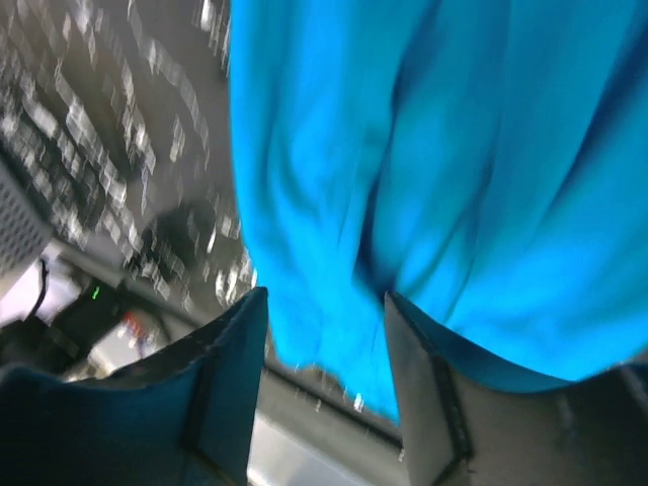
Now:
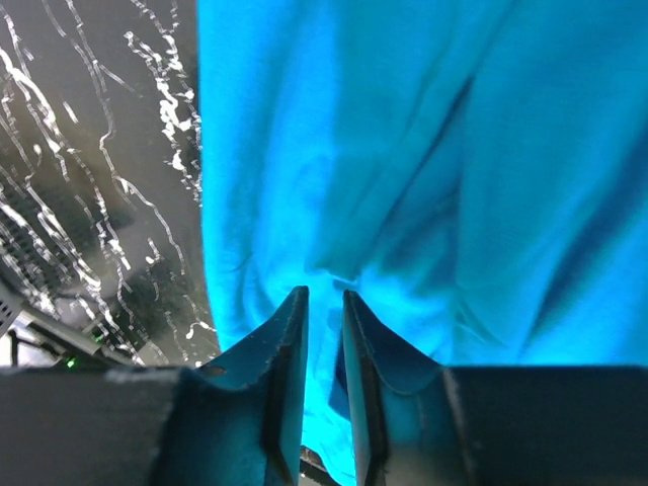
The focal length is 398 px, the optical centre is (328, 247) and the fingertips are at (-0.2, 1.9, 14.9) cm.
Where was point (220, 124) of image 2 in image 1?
out of view
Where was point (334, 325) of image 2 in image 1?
[362, 182]
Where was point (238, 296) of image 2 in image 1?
[263, 170]
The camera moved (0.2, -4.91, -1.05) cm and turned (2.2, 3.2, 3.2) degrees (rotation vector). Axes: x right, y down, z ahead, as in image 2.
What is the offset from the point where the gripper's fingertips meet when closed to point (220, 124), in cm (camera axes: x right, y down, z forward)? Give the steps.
Same point in image 1: out of view, so can't triangulate
Estimated depth ≈ 13.4 cm
Right of the camera = (x − centre x) × depth / focal length = (220 − 328) × 13.4 / 398 = -3.6 cm
Down from the camera = (y − centre y) × depth / focal length = (124 − 247) × 13.4 / 398 = -4.1 cm
From the fingertips = (right, down, depth) − fingertips = (-3.6, -4.1, 13.4) − (-0.2, 1.9, 14.9) = (-3.4, -6.0, -1.5) cm
Between the fingers? no
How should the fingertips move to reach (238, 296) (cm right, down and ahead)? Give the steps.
Same point in image 1: (263, 170)
Lens distortion: small
Without the rotation = (263, 170) rotated by (-2.2, -3.2, -3.2) degrees = (237, 189)
Disparity in y = 189 − 296 = -107 px
Pixels from centre = 189 − 247 = -58 px
Depth = (focal length × move down − pixels from centre × move ahead) / disparity = (398 × (-4.91) − (-58) × (-1.05)) / (-107) = (-1954.18 − 60.9) / (-107) = -2015.08 / (-107) = 18.8 cm
Right of the camera = (x − centre x) × depth / focal length = (238 − 328) × 18.8 / 398 = -4.3 cm
Down from the camera = (y − centre y) × depth / focal length = (296 − 247) × 18.8 / 398 = 2.3 cm
From the fingertips = (right, down, depth) − fingertips = (-4.3, 2.3, 18.8) − (-0.2, 1.9, 14.9) = (-4.1, 0.4, 3.9) cm
Between the fingers? no
